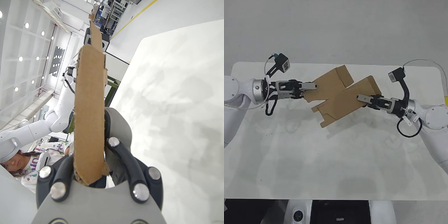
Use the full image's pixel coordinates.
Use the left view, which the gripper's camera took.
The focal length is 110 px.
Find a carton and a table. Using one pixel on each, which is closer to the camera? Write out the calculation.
Carton: at (89, 90), depth ≈ 7.6 cm
Table: at (190, 113), depth ≈ 22.6 cm
Comparison: 7.6 < 22.6
Answer: carton
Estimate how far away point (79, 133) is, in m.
0.070
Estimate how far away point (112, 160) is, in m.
0.085
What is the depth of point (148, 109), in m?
0.357
